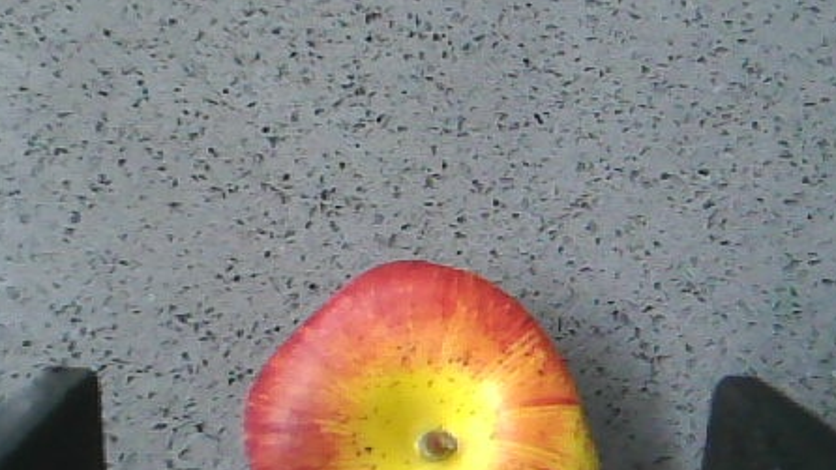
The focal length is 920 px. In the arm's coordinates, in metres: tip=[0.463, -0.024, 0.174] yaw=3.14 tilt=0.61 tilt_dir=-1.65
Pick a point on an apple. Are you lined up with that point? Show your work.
Apple: at (422, 452)
Going straight down, the gripper lands at: (388, 437)
Error right in the picture ~ 0.006 m
Error up in the picture ~ -0.003 m
Picture right, in the arm's axes = (cos(yaw), sin(yaw)) = (cos(3.14), sin(3.14)) = (-1.000, 0.002)
Picture up, in the arm's axes = (-sin(yaw), cos(yaw)) = (-0.002, -1.000)
Move = error right * picture right + error up * picture up = 0.006 * (-1.000, 0.002) + (-0.003) * (-0.002, -1.000) = (-0.006, 0.003) m
Goal = tip + move = (0.463, -0.024) + (-0.006, 0.003) = (0.457, -0.021) m
Length of the move = sqrt((-0.006)**2 + 0.003**2) = 0.007 m
Lined up (within 0.02 m)? 0.007 < 0.02, so yes
